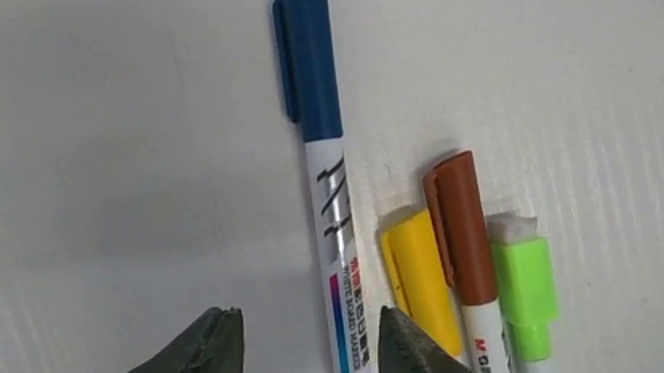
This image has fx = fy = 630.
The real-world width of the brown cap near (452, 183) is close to 1.3 centimetres.
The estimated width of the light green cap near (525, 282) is 1.4 centimetres.
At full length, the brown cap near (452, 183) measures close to 4.0 centimetres.
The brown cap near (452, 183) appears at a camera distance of 16.6 centimetres.
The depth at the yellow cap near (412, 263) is 16.9 centimetres.
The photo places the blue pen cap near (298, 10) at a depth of 15.8 centimetres.
